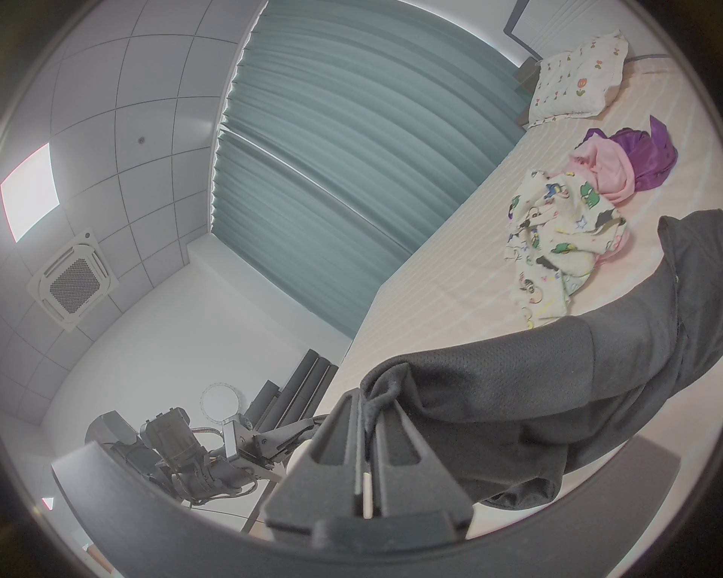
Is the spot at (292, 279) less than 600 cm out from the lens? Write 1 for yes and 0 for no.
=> 1
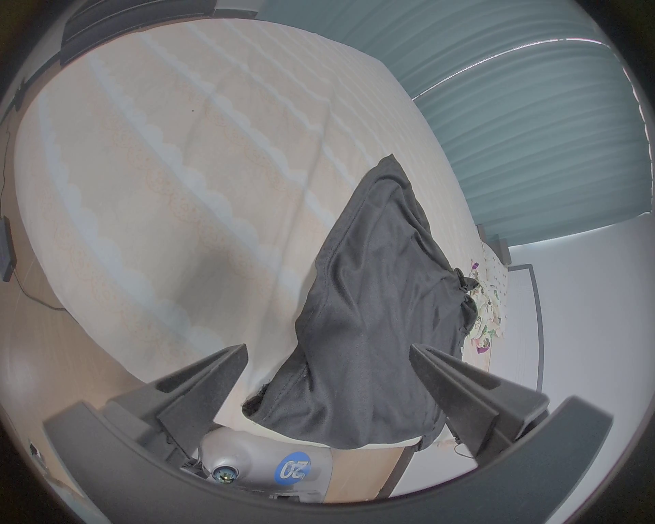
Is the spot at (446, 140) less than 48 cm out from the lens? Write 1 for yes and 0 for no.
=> 0
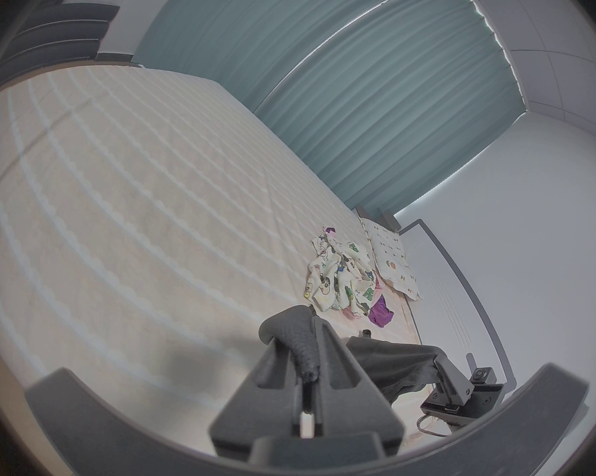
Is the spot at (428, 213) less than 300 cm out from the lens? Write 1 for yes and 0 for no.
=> 1
